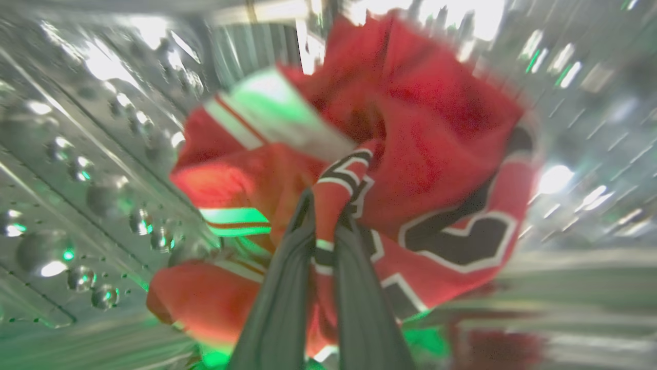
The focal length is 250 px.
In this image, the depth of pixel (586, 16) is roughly 20.9 cm.
